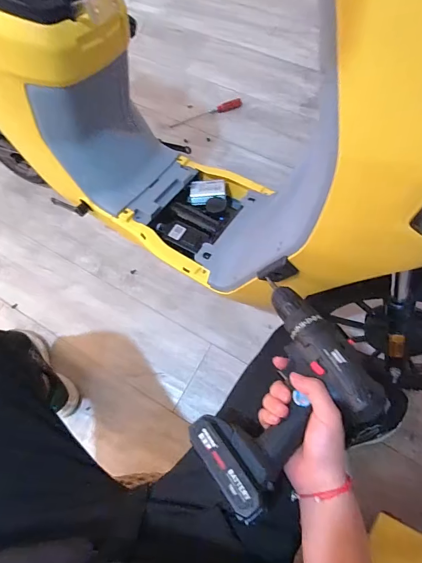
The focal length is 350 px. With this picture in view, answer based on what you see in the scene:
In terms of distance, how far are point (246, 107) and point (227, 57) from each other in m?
0.284

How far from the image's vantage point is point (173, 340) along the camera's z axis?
0.959 m

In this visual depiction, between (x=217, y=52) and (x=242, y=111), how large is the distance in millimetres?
338

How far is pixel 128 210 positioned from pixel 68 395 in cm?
49.0

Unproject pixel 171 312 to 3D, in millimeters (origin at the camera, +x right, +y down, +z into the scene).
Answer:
(-110, 87, 986)

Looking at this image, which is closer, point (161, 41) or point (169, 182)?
point (169, 182)

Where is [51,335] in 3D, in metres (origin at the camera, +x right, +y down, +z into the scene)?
(-0.443, 0.150, 0.973)

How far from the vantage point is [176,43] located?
135.1 cm

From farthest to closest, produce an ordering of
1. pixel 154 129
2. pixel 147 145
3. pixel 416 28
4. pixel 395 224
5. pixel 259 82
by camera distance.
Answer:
1. pixel 259 82
2. pixel 154 129
3. pixel 147 145
4. pixel 395 224
5. pixel 416 28

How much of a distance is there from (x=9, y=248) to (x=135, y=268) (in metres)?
0.409

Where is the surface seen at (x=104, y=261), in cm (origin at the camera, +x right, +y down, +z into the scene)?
(-31.2, -6.0, 103.3)

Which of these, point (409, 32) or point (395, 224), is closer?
point (409, 32)

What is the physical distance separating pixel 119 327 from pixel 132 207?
1.205 feet

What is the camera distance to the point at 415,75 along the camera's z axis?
0.265 m

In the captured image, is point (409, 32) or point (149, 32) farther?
point (149, 32)

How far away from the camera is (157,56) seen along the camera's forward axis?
4.290 ft

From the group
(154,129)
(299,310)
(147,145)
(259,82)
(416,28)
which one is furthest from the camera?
(259,82)

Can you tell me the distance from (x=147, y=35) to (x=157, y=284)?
1000mm

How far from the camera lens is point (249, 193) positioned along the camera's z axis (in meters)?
0.813

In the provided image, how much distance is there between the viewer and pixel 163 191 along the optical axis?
2.612ft

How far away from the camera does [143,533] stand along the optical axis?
38.6 cm

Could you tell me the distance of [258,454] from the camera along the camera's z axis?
362 millimetres

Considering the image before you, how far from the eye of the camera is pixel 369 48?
10.31 inches
